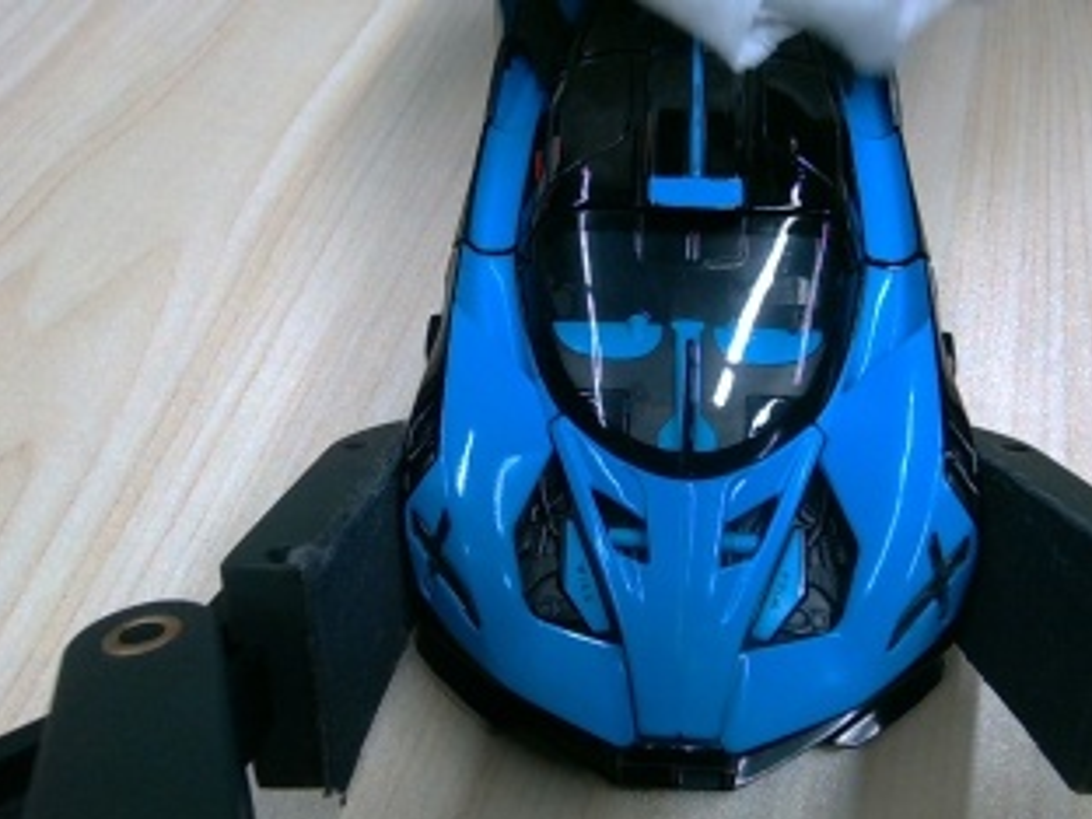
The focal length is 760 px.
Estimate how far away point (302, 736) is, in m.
0.07
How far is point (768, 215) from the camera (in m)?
0.09
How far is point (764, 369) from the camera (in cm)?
8.2
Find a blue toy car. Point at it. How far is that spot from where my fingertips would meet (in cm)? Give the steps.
Where the fingertips would meet: at (670, 470), depth ≈ 11.4 cm
Blue toy car: at (691, 477), depth ≈ 7.8 cm
Forward = object depth - fingertip depth = 7.8 - 11.4 = -3.6 cm
Right of the fingertips ≈ -0.1 cm
Down from the fingertips ≈ -0.2 cm
Distance = sqrt(forward^2 + right^2 + down^2) = sqrt((-3.6)^2 + (-0.1)^2 + (-0.2)^2) = 3.6 cm
